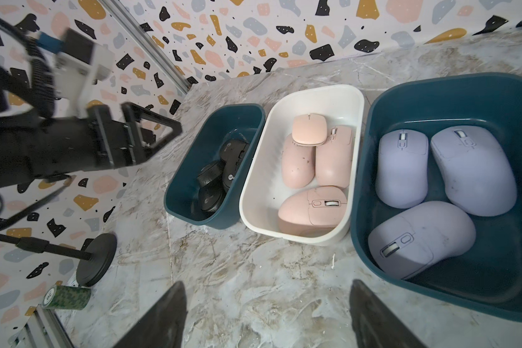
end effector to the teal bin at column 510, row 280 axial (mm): 77
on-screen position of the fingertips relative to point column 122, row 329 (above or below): above
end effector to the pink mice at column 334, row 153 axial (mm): 236
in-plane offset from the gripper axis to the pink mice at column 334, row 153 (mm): right: 98 / down: 30
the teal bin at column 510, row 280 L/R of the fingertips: right
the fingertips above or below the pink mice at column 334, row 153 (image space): below
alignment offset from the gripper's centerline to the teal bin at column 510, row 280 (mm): right: 231 / down: 89
